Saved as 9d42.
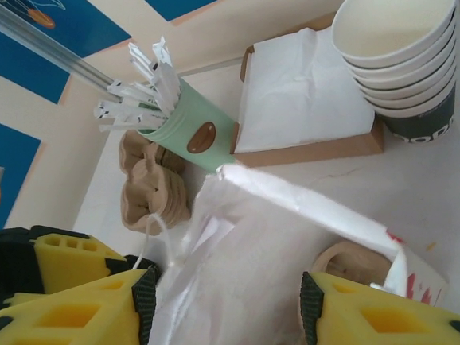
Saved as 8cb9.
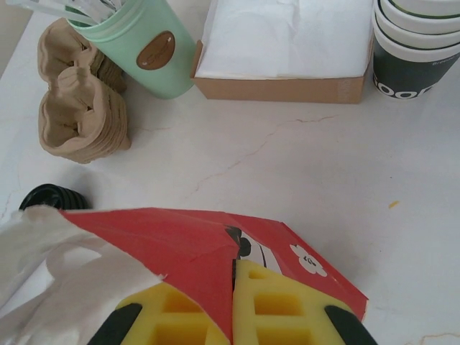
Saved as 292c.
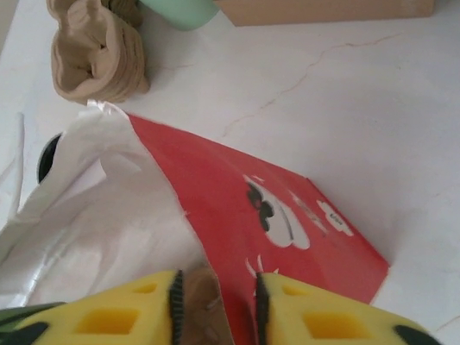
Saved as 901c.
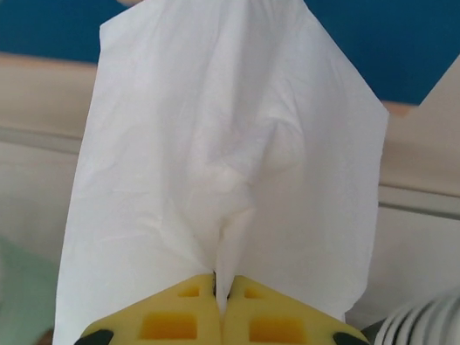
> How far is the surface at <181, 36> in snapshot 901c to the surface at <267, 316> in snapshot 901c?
Approx. 109 millimeters
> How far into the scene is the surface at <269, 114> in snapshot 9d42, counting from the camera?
Approx. 477 millimeters
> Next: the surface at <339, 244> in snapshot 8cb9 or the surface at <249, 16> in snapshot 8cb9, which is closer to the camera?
The surface at <339, 244> in snapshot 8cb9
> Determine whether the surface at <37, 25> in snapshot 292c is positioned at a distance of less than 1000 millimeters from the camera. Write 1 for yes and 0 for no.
1
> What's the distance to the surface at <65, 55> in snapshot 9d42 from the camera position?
Approx. 829 millimeters
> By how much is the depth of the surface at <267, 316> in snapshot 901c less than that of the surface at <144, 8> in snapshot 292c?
408 millimeters
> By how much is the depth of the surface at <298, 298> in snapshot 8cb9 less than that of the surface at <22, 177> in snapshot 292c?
490 millimeters
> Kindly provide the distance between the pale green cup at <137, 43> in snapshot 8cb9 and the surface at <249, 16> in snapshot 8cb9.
Approx. 149 millimeters
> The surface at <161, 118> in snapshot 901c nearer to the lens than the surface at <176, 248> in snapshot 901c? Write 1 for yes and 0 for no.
0
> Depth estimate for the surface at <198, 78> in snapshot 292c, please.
Approx. 421 millimeters
